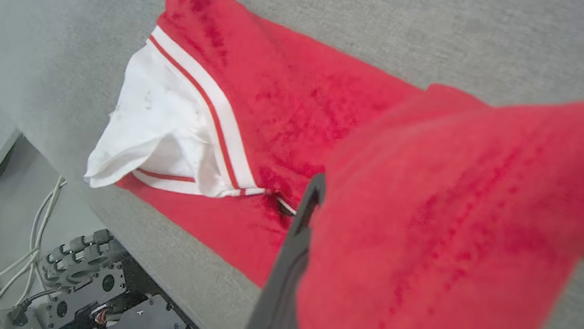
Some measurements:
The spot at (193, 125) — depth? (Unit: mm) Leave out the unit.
235
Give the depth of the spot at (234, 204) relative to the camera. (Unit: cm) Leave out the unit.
22.8
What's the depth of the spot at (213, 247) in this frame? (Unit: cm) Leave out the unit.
24.6
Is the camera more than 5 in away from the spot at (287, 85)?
yes
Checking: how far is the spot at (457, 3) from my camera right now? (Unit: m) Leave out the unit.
0.203
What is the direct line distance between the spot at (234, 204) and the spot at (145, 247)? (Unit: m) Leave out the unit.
0.112
